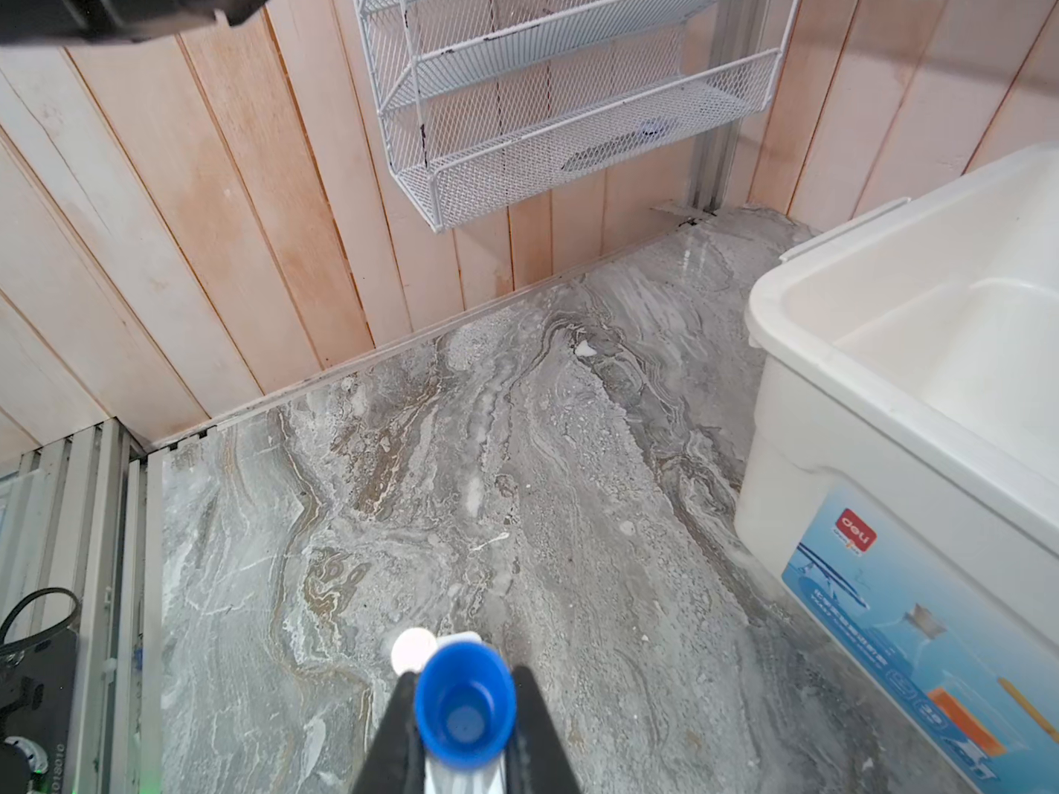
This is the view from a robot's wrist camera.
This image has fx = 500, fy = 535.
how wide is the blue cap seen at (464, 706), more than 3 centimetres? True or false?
false
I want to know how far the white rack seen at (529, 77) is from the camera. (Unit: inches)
The camera is 18.5 inches from the white rack seen at (529, 77).
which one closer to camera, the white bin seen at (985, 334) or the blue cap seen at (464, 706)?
Going with the blue cap.
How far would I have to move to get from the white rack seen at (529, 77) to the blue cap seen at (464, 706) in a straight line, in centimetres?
My estimate is 52.0 centimetres.
